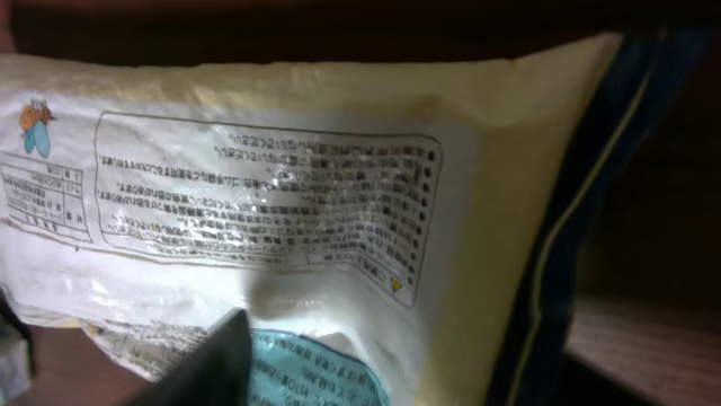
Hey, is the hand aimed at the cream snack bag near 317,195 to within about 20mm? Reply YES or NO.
NO

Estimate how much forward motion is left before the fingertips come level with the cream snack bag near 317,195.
~9mm

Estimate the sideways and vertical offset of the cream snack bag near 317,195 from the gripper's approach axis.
left: 9mm / up: 36mm

